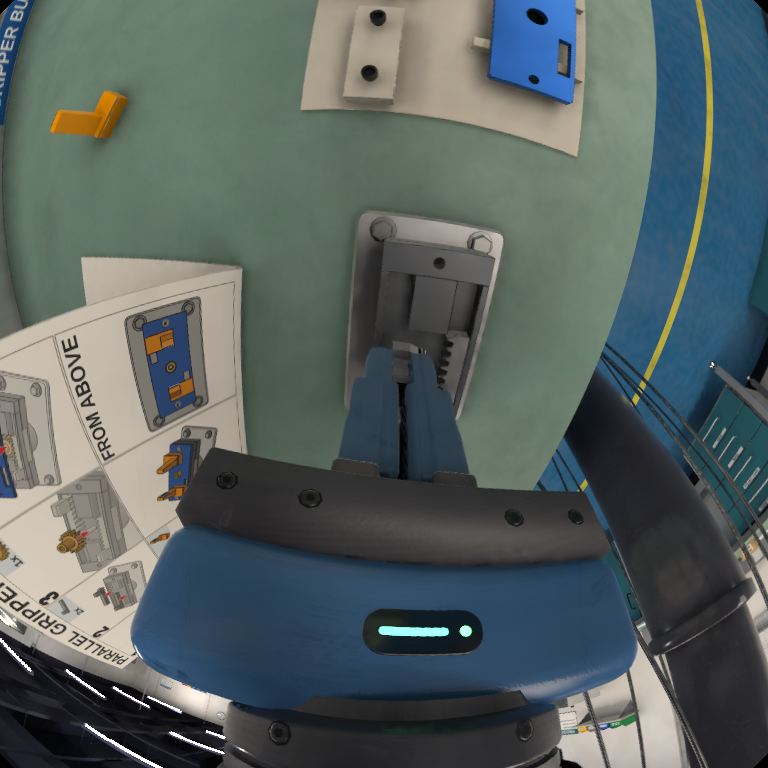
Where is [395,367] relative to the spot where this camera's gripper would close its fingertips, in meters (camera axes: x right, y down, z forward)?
(-0.001, -0.004, -0.010)

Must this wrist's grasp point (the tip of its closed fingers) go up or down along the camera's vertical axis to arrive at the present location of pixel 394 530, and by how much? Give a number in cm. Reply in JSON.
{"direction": "down", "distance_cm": 3.1}

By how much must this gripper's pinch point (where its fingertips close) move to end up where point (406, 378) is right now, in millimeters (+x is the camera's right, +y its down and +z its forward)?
(4, 1, -17)

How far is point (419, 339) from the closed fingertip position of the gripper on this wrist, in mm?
47

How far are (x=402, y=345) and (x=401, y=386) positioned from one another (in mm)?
26

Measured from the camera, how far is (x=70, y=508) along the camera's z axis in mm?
136

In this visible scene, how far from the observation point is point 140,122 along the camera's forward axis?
13.9cm

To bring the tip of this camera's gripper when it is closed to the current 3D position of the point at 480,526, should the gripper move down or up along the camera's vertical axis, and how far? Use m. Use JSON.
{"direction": "down", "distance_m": 0.033}

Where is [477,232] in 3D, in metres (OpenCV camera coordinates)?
(0.061, -0.098, 0.186)

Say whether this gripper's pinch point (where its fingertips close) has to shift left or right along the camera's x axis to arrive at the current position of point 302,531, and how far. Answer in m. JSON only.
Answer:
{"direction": "left", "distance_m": 0.021}

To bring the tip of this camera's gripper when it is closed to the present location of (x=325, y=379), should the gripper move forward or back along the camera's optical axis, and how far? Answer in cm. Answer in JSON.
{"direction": "forward", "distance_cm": 10.7}

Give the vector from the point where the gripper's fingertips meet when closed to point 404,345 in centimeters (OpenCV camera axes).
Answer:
(0.4, -1.5, 0.0)

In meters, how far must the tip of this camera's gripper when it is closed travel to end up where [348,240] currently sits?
0.11

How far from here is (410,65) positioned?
0.13m

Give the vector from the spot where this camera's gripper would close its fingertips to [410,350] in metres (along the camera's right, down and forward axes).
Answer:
(0.007, -0.012, -0.003)

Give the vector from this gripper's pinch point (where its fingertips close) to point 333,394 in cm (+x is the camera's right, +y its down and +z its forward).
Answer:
(-4.8, 1.3, 11.5)

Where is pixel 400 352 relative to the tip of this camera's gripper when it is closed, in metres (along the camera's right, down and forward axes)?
(0.002, -0.011, -0.004)

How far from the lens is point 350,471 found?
78mm
